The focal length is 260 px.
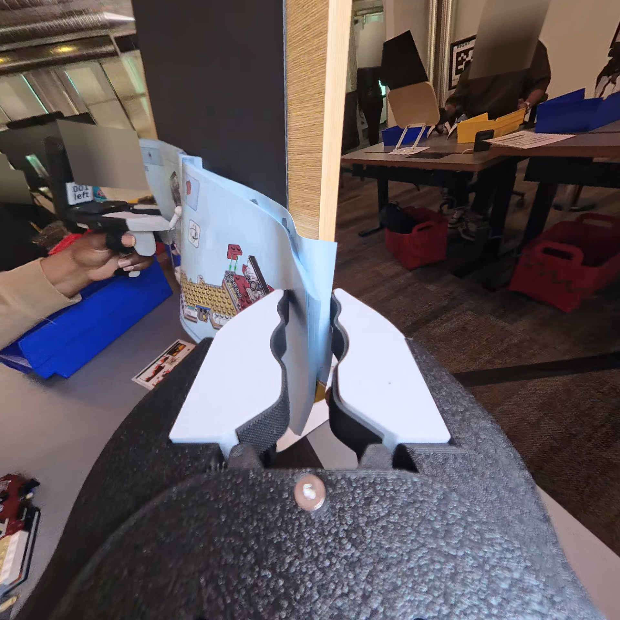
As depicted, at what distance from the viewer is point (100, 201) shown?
38.4 centimetres

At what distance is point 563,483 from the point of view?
2.573 ft

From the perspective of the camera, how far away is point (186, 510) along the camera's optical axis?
0.047 metres

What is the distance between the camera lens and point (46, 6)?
11.535ft

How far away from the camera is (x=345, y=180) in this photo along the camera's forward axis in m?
4.211

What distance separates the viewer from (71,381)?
1.511 ft

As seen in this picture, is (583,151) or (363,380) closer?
(363,380)

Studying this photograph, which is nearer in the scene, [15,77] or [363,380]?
[363,380]

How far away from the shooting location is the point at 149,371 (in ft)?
1.441

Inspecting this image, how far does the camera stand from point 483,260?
1671 mm

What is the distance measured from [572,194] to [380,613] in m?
2.949

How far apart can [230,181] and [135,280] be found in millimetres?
509

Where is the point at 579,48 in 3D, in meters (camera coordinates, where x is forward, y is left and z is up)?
(2.677, -2.777, 2.694)

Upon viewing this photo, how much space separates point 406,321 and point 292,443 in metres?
1.289

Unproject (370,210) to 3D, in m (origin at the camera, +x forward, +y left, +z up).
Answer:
(2.915, -0.678, 1.116)

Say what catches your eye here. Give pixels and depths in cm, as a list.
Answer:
- blue bin (84, 318): 47.3 cm
- sticker sheet (164, 364): 44.7 cm
- brick model (13, 513): 27.2 cm
- wooden pillar (307, 134): 10.4 cm

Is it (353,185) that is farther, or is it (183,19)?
(353,185)

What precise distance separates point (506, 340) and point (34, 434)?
156.6 centimetres
